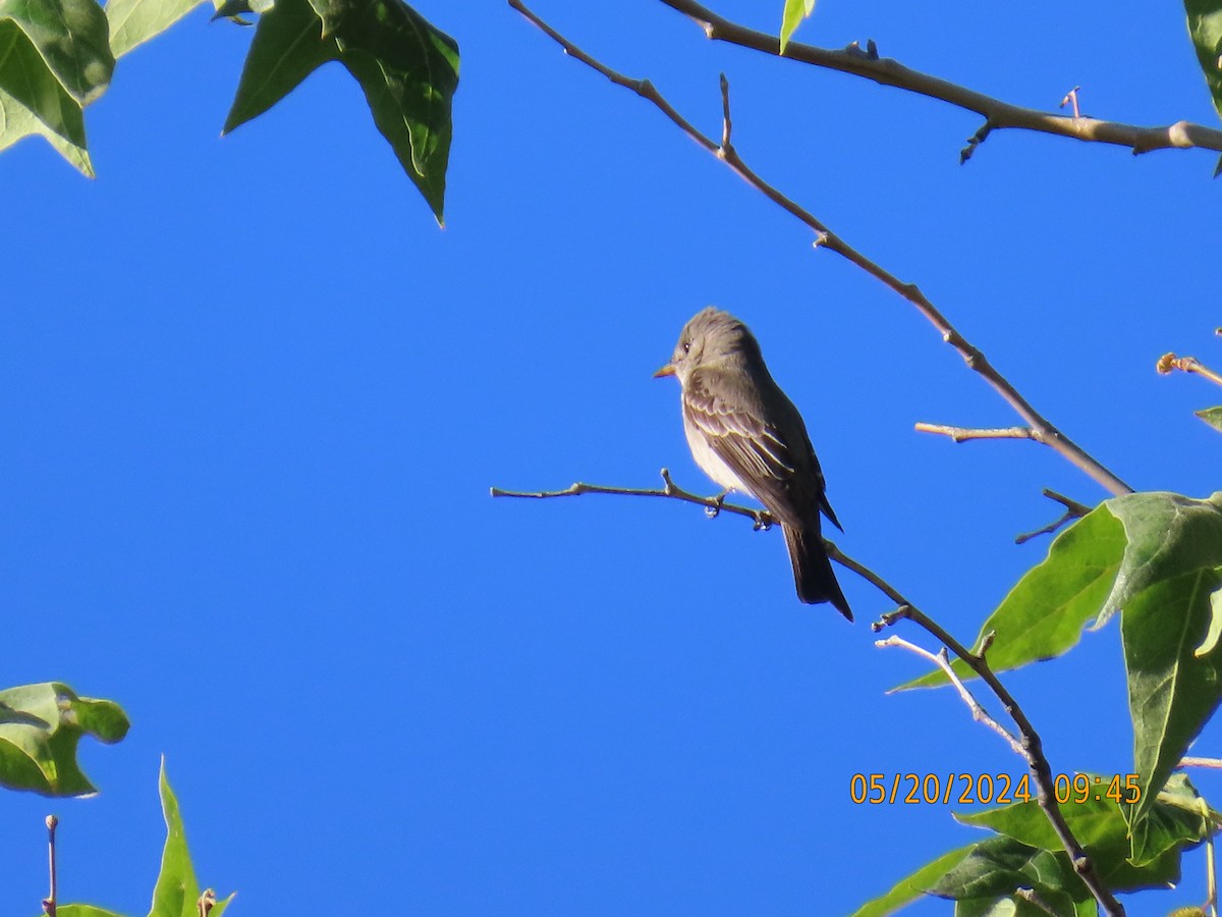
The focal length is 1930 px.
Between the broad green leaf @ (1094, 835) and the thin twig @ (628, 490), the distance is 26 centimetres.
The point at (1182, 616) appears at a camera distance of 66 centimetres.
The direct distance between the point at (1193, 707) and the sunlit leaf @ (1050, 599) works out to 7 centimetres.
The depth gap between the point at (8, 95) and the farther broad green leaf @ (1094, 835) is 11 centimetres.
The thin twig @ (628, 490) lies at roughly 89 centimetres from the camera.
